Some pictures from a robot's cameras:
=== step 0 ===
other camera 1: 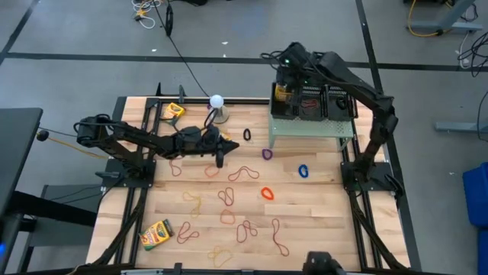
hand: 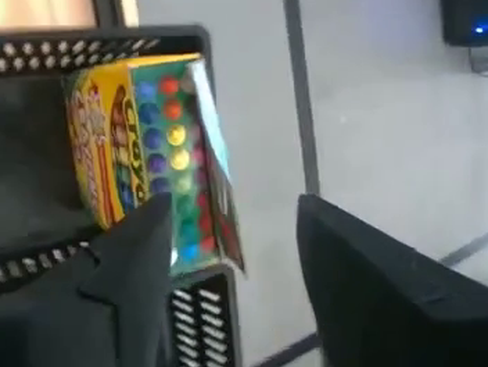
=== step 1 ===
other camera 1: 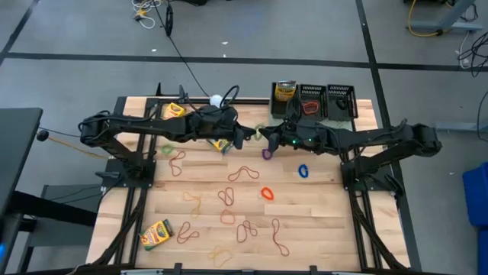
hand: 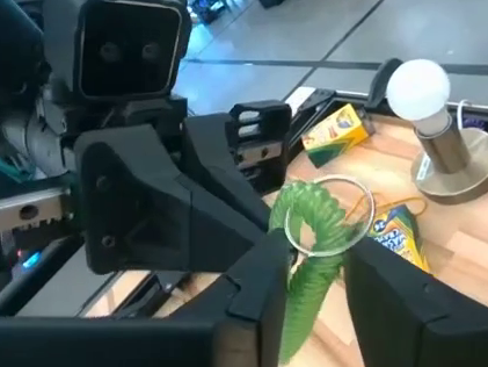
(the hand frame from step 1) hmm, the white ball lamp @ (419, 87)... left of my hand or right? Right
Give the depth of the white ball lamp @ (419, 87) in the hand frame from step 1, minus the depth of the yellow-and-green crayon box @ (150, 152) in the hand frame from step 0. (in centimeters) 20.5 cm
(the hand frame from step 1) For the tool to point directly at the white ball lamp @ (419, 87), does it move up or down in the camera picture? Up
